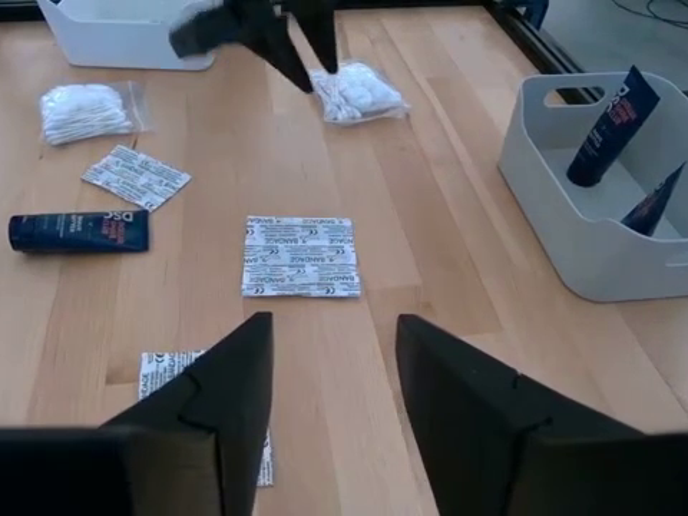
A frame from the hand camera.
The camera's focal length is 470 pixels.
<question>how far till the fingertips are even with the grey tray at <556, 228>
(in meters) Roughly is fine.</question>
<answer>0.25 meters</answer>
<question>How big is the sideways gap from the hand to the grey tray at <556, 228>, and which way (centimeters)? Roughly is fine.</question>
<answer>19 centimeters right</answer>
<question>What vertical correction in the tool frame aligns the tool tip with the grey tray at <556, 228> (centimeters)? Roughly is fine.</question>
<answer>5 centimeters down</answer>
